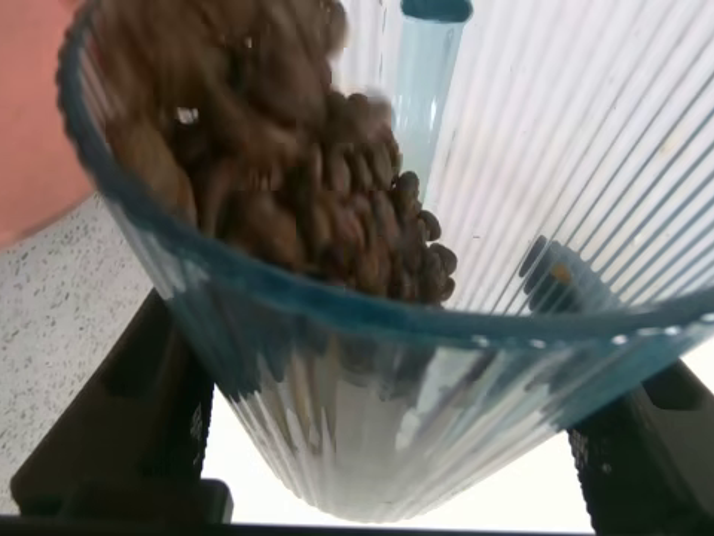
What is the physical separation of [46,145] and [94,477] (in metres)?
0.068

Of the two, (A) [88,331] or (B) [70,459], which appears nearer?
(B) [70,459]

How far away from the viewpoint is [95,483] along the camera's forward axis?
6.2 centimetres

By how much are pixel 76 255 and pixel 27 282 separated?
30 millimetres

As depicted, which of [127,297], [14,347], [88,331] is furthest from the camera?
[127,297]

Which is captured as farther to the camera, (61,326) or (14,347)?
(61,326)

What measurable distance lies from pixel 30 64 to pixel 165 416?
0.274 ft

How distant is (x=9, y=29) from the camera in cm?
10.3

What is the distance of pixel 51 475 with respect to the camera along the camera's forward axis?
0.063 metres

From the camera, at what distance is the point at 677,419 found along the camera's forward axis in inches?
3.01

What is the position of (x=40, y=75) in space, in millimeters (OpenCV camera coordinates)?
(-69, -42, 102)

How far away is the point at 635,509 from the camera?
77 millimetres

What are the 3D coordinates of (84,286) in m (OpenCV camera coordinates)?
(-0.135, 0.009, 0.233)

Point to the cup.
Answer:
[493,298]

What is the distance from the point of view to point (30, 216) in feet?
0.266

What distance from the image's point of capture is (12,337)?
0.628 feet

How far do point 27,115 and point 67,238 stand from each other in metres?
0.129

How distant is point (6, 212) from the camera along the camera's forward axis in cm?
7.9
